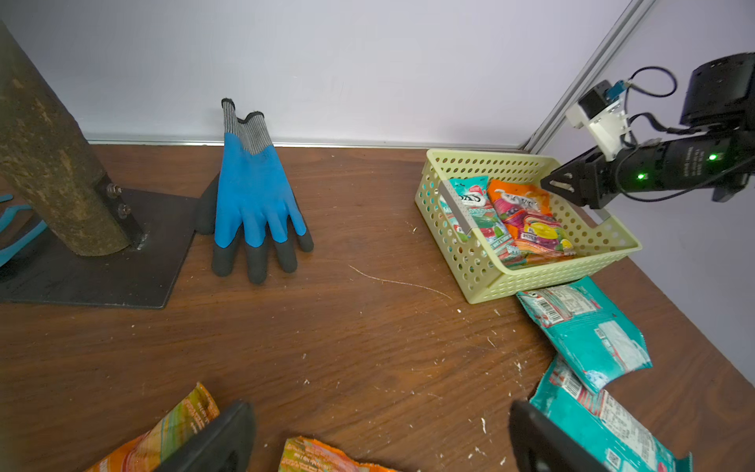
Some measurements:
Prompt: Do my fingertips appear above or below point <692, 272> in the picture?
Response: The fingertips appear below point <692, 272> in the picture.

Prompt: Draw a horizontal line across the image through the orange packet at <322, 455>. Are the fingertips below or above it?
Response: The fingertips appear above the orange packet at <322, 455> in the image.

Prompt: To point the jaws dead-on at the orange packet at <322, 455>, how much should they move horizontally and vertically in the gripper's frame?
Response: Shift 45 millimeters to the left and 141 millimeters down.

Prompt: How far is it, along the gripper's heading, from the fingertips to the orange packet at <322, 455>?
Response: Around 61 millimeters forward.

